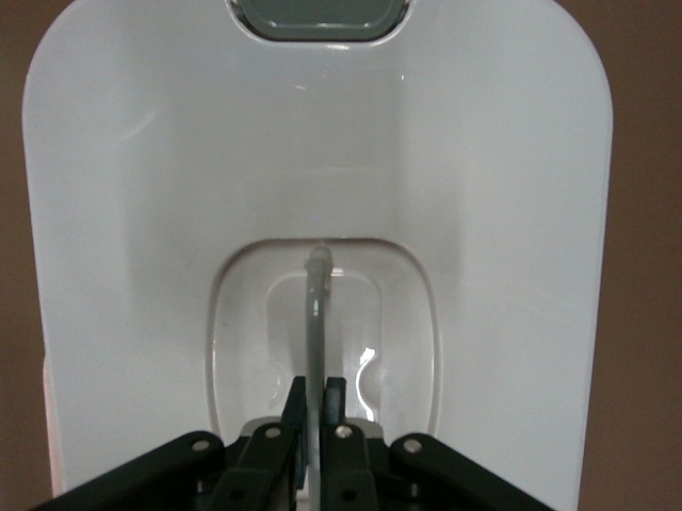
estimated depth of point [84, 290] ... 6.7 inches.
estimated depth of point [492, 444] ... 7.1 inches.
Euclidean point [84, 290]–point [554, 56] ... 8.1 inches.
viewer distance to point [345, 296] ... 6.7 inches.
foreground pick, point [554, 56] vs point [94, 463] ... Point [554, 56].
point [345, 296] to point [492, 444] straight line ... 3.7 inches.
